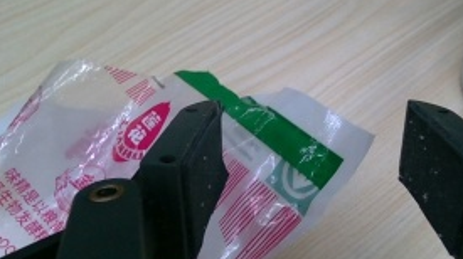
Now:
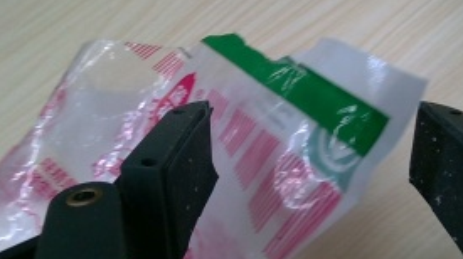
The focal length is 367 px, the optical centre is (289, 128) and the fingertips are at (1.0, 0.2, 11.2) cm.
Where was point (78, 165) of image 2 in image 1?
[42, 177]
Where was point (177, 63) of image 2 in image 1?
[149, 90]
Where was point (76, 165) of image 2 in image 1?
[40, 177]
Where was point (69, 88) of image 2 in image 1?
[44, 101]
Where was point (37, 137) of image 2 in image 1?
[3, 146]
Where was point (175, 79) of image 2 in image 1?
[147, 105]
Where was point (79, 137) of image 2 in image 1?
[47, 150]
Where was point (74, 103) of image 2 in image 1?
[46, 117]
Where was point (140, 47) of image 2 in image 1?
[118, 72]
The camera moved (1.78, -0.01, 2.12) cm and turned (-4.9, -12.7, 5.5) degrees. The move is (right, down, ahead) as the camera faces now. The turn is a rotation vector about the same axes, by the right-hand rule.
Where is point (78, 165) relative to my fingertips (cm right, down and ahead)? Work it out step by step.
Match in image 1: (42, 177)
Lens distortion: small
Corrected for the turn = (42, 177) rotated by (4.9, 12.7, -5.5) degrees = (151, 159)
Disparity in x = 151 - 78 = 73 px
Pixels from centre = 151 - 289 = -138 px
Depth = (focal length · move right - pixels from centre · move ahead) / disparity = (367 · 1.78 - (-138) · 2.12) / 73 = (653.26 - (-292.56)) / 73 = 945.82 / 73 = 13.0 cm
Right of the camera = (x - centre x) · depth / focal length = (78 - 289) · 13.0 / 367 = -7.5 cm
Down from the camera = (y - centre y) · depth / focal length = (165 - 128) · 13.0 / 367 = 1.3 cm
Offset = (right, down, depth) - fingertips = (-7.5, 1.3, 13.0) - (1.0, 0.2, 11.2) = (-8.5, 1.1, 1.8) cm
Would the fingertips close on that exact spot? no
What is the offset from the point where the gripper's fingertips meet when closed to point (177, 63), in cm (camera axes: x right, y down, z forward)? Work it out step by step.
Match in image 1: (149, 90)
Lens distortion: small
Corrected for the turn = (149, 90) rotated by (4.9, 12.7, -5.5) degrees = (231, 70)
Disparity in x = 231 - 177 = 54 px
Pixels from centre = 231 - 289 = -58 px
Depth = (focal length · move right - pixels from centre · move ahead) / disparity = (367 · 1.78 - (-58) · 2.12) / 54 = (653.26 - (-122.96)) / 54 = 776.22 / 54 = 14.4 cm
Right of the camera = (x - centre x) · depth / focal length = (177 - 289) · 14.4 / 367 = -4.4 cm
Down from the camera = (y - centre y) · depth / focal length = (63 - 128) · 14.4 / 367 = -2.6 cm
Offset = (right, down, depth) - fingertips = (-4.4, -2.6, 14.4) - (1.0, 0.2, 11.2) = (-5.4, -2.8, 3.2) cm
Would the fingertips close on that exact spot? no
